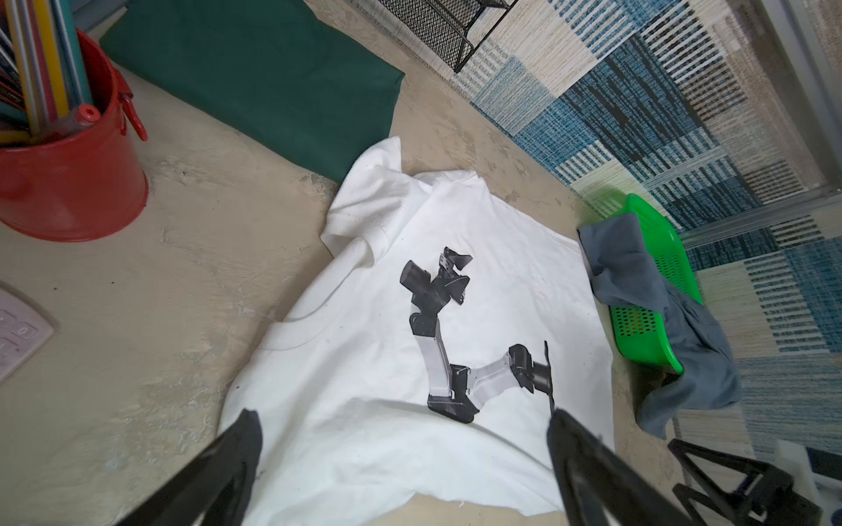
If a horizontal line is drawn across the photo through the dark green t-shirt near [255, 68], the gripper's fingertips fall below it.
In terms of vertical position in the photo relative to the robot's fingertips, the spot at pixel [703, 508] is further down.
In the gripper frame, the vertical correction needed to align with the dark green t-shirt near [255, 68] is 0.115 m up.
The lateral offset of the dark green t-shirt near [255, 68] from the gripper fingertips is 0.166 m to the left.
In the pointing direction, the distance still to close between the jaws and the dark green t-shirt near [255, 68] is 0.330 m.
